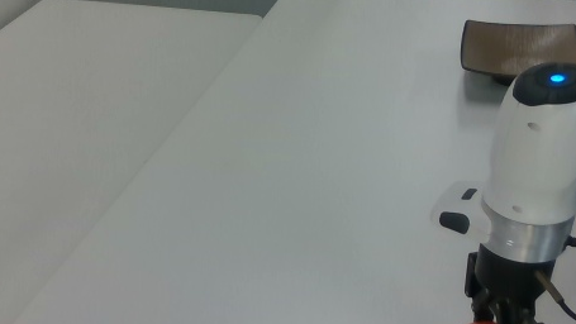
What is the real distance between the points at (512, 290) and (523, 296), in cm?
1.4
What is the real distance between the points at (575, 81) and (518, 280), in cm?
20.8
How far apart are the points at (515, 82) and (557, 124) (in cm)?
5.8
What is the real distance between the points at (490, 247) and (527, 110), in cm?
15.4
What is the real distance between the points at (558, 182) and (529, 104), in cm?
7.8
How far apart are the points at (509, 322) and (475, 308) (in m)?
0.079
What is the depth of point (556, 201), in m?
0.702
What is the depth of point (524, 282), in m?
0.764
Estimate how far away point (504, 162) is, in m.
0.700
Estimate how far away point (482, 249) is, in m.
0.783
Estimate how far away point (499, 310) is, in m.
0.807
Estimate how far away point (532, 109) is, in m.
0.662
